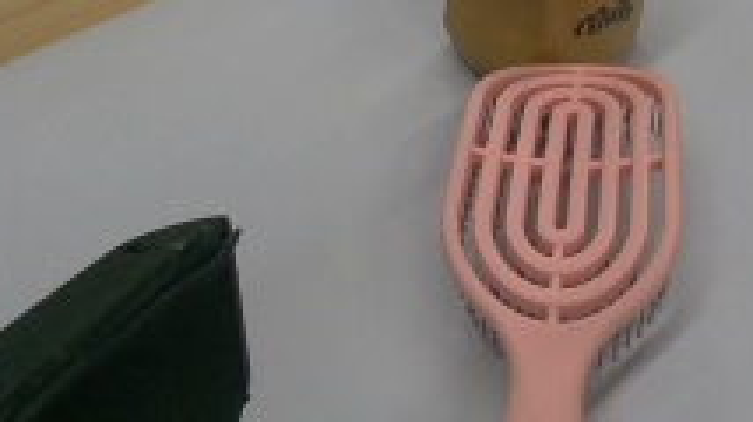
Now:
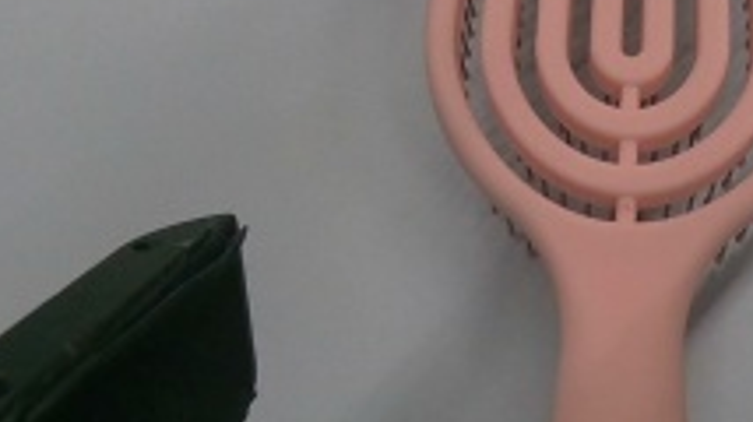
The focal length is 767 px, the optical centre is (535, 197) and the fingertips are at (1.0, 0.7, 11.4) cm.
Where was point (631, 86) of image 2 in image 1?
[558, 245]
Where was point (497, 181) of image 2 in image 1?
[478, 296]
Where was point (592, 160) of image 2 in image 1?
[535, 286]
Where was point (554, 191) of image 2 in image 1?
[512, 304]
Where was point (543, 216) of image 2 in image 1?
[504, 316]
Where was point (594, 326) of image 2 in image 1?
[531, 384]
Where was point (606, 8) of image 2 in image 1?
[547, 203]
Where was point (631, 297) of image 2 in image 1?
[553, 363]
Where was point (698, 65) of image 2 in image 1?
[598, 234]
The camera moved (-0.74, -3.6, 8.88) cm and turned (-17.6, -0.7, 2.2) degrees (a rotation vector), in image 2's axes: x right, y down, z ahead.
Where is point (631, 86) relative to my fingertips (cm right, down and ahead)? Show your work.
In image 1: (558, 245)
Lens distortion: small
Without the rotation = (558, 245) rotated by (17.6, 0.7, -2.2) degrees = (565, 4)
Parallax in y = 4 − 86 = -82 px
Pixels from centre = 4 − 197 = -193 px
Depth = (focal length × move down − pixels from centre × move ahead) / parallax = (767 × (-3.6) − (-193) × 8.88) / (-82) = (-2761.2 − (-1713.84)) / (-82) = -1047.36 / (-82) = 12.8 cm
Right of the camera = (x − centre x) × depth / focal length = (631 − 535) × 12.8 / 767 = 1.6 cm
Down from the camera = (y − centre y) × depth / focal length = (86 − 197) × 12.8 / 767 = -1.9 cm
From the fingertips = (right, down, depth) − fingertips = (1.6, -1.9, 12.8) − (1.0, 0.7, 11.4) = (0.6, -2.6, 1.4) cm
If I closed now, would that point be between the fingertips? no
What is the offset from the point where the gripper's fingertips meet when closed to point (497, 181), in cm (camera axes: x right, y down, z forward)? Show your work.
In image 1: (478, 296)
Lens distortion: small
Without the rotation = (478, 296) rotated by (17.6, 0.7, -2.2) degrees = (486, 60)
Parallax in y = 60 − 181 = -121 px
Pixels from centre = 60 − 197 = -137 px
Depth = (focal length × move down − pixels from centre × move ahead) / parallax = (767 × (-3.6) − (-137) × 8.88) / (-121) = (-2761.2 − (-1216.56)) / (-121) = -1544.64 / (-121) = 12.8 cm
Right of the camera = (x − centre x) × depth / focal length = (497 − 535) × 12.8 / 767 = -0.6 cm
Down from the camera = (y − centre y) × depth / focal length = (181 − 197) × 12.8 / 767 = -0.3 cm
From the fingertips = (right, down, depth) − fingertips = (-0.6, -0.3, 12.8) − (1.0, 0.7, 11.4) = (-1.6, -1.0, 1.4) cm
If I closed now, would that point be between the fingertips? no
